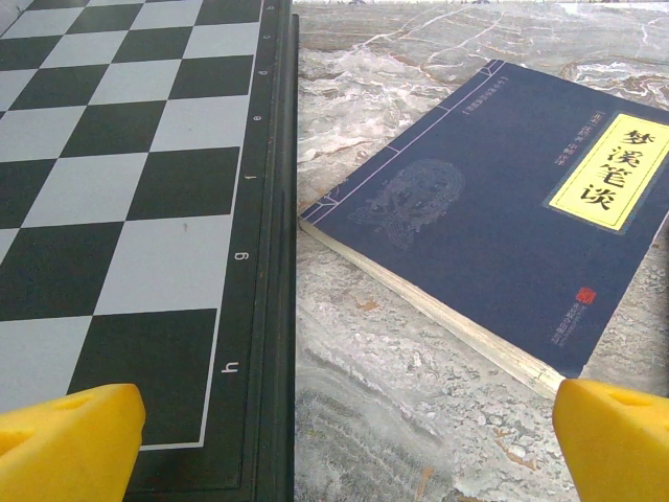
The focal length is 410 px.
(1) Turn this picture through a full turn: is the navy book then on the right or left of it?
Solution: Right
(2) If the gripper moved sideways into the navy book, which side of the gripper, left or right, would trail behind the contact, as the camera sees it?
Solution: Left
